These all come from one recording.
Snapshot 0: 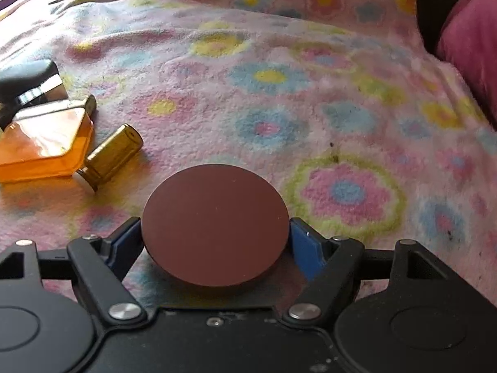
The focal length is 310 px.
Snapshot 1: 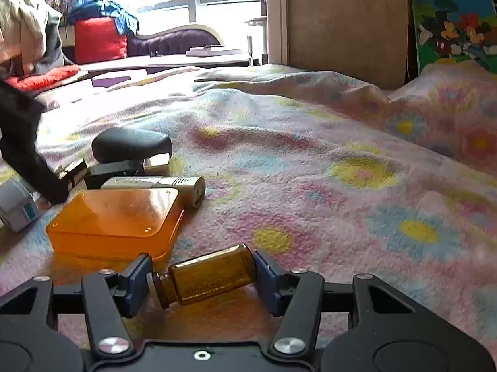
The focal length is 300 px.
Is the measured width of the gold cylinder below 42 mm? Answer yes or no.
Yes.

